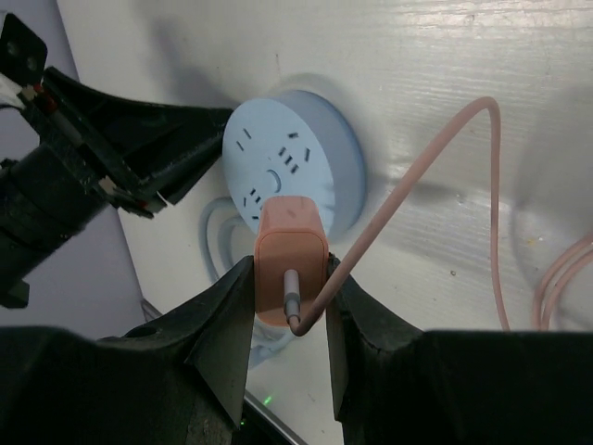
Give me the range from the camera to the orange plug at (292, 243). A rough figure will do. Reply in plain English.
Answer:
Relative to the camera, the orange plug at (292, 243) sits at a depth of 0.13 m.
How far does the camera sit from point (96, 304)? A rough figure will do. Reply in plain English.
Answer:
From the look of it, point (96, 304) is 0.58 m from the camera.
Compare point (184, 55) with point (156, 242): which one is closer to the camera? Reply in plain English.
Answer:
Looking at point (184, 55) and point (156, 242), what sits nearer the lens is point (184, 55).
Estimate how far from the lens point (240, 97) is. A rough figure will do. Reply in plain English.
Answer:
Looking through the camera, point (240, 97) is about 0.26 m away.
